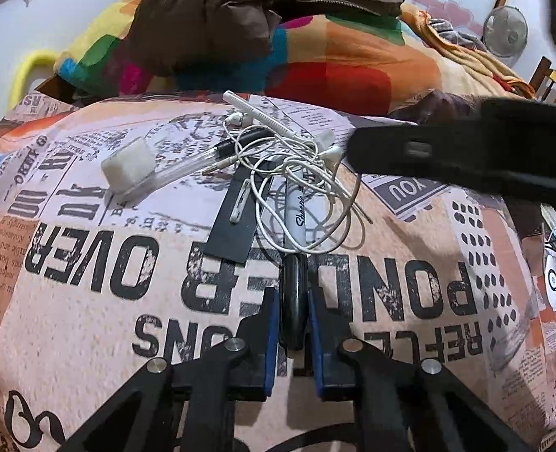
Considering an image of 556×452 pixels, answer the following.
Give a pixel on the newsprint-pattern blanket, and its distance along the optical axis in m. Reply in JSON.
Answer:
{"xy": [86, 317], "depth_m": 0.108}

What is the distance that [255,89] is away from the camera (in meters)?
0.32

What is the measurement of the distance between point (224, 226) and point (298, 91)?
10.12 inches

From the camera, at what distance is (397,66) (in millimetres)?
292

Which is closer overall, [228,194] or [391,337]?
[391,337]

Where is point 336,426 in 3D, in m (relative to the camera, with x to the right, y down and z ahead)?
(0.026, 0.095, 0.092)

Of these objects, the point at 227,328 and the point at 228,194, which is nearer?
the point at 227,328

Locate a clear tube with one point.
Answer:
(182,167)

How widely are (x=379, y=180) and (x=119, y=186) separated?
7.51 inches

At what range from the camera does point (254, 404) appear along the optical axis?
9.7cm

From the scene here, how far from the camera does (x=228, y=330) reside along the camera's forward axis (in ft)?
0.38

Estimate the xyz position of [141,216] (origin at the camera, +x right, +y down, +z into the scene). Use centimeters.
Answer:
(-8.9, -0.7, 15.0)

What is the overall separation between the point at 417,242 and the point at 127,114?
30.3 centimetres

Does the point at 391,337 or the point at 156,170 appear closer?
the point at 391,337

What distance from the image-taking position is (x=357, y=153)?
0.320 ft

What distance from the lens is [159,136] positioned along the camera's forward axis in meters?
0.20

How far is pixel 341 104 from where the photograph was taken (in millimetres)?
317

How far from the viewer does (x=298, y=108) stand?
0.24m

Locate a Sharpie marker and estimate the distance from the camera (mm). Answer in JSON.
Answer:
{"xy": [298, 217], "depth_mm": 150}

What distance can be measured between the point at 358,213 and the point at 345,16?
0.34 m
